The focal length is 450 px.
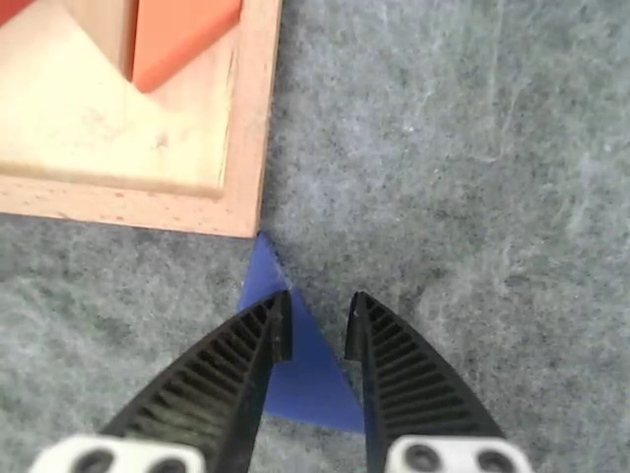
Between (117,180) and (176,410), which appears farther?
(117,180)

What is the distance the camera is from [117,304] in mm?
132

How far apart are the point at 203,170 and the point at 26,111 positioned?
5.2 centimetres

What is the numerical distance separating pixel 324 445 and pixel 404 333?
54 millimetres

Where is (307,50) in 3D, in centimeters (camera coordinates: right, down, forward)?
(-0.1, -5.4, 13.4)

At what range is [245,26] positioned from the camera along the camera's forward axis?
121mm

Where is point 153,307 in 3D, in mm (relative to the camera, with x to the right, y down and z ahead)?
(-47, 23, 133)

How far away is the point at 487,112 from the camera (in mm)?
137

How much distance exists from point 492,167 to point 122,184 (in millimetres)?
110

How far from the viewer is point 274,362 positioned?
11.5 cm

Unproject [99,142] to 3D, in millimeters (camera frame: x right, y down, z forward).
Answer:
(-60, -25, 128)

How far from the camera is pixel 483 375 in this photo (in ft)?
0.46

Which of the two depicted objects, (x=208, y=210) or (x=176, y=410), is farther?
(x=208, y=210)

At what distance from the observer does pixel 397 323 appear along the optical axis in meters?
0.11

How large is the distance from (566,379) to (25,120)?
18.1cm

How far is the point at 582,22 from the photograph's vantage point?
0.14 metres

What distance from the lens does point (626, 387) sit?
0.14m

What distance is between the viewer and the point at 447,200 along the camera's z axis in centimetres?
13.8

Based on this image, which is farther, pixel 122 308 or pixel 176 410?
pixel 122 308

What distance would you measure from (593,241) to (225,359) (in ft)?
0.39

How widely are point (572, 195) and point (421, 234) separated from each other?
4.9cm
